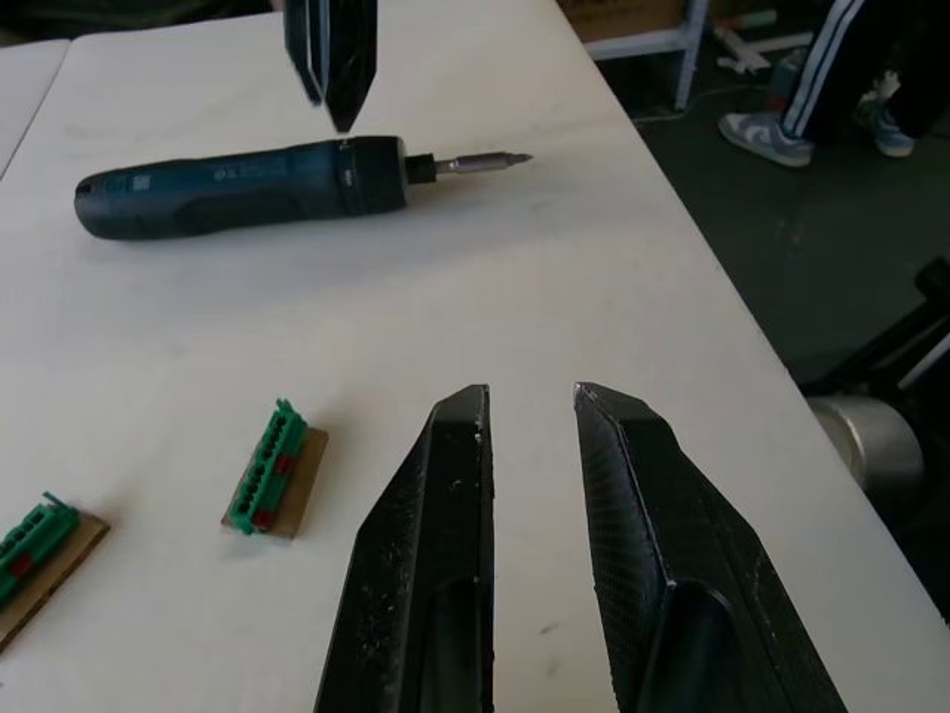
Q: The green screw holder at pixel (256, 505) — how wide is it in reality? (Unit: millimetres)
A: 14 millimetres
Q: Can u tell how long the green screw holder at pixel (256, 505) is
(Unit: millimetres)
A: 46 millimetres
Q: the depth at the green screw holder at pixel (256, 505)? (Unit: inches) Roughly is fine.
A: 8 inches
